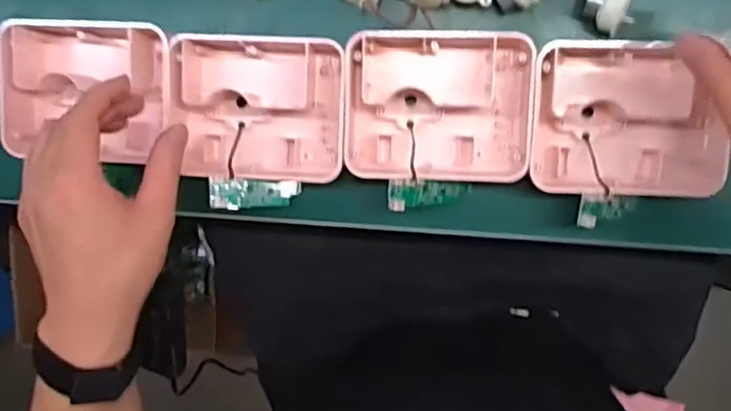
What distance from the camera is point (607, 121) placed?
1.419ft

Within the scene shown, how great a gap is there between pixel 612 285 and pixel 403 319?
193 mm

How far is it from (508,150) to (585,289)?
186 mm

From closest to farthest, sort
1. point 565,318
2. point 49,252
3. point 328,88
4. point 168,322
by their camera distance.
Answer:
point 49,252, point 168,322, point 328,88, point 565,318

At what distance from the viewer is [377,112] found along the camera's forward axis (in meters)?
0.45

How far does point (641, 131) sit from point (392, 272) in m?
0.26

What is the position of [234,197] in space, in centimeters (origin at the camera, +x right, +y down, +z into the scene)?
(-9.6, -0.6, 44.3)

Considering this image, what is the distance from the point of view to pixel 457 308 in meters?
0.59

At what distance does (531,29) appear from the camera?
436 mm

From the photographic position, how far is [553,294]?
56.9 centimetres

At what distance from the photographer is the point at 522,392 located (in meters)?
0.56

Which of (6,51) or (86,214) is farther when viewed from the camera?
(6,51)

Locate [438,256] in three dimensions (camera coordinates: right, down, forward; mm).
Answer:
(71, 50, 588)

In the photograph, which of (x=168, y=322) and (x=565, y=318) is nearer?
(x=168, y=322)

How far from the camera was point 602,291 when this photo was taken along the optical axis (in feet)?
1.80

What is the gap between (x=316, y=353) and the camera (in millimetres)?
569

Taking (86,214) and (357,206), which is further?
(357,206)

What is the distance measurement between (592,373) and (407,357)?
0.17m

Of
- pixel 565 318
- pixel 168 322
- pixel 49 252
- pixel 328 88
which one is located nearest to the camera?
pixel 49 252

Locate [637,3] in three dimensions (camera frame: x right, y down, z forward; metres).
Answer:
(0.284, -0.211, 0.635)

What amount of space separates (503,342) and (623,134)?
0.767 ft

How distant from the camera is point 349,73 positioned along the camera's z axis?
41.7 centimetres
